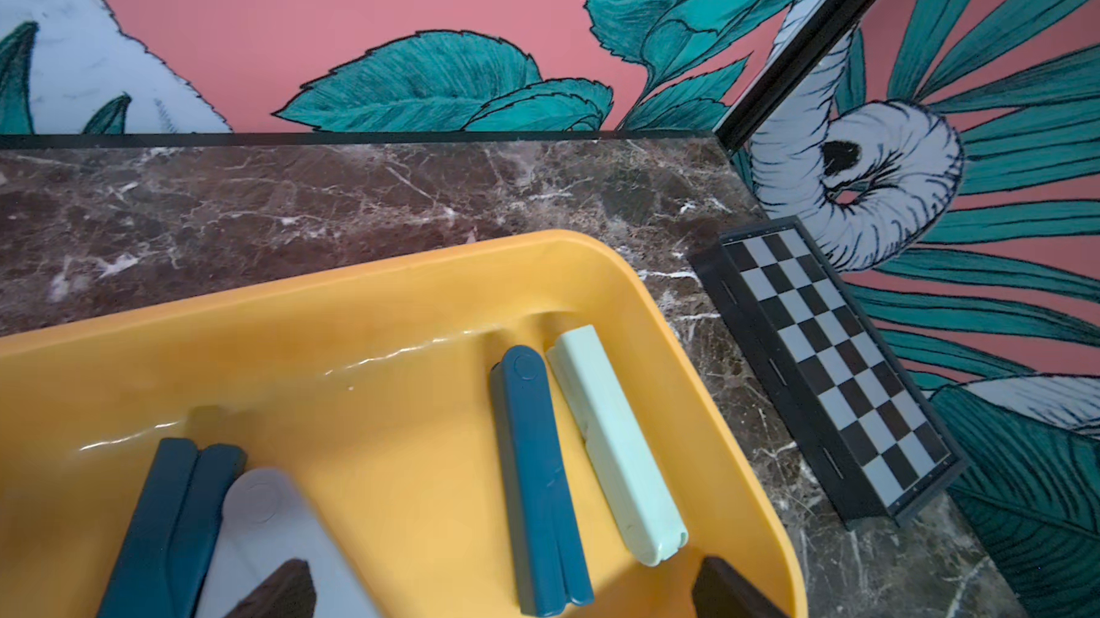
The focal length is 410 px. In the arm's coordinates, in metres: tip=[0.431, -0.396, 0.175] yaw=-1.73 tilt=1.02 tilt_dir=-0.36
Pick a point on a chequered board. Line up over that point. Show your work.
Chequered board: at (898, 447)
Where the gripper would land: (413, 589)
Error right in the picture ≈ 0.370 m
Error up in the picture ≈ 0.093 m
Picture right, in the arm's axes = (cos(yaw), sin(yaw)) = (cos(-1.73), sin(-1.73)) = (-0.159, -0.987)
Picture up, in the arm's axes = (-sin(yaw), cos(yaw)) = (0.987, -0.159)
Move = error right × picture right + error up × picture up = 0.370 × (-0.159, -0.987) + 0.093 × (0.987, -0.159) = (0.033, -0.380) m
Target = tip + move = (0.431, -0.396) + (0.033, -0.380) = (0.464, -0.776) m
Length of the move = √(0.033² + (-0.380)²) = 0.381 m
Already lined up (within 0.02 m)? 0.381 ≥ 0.02, so no
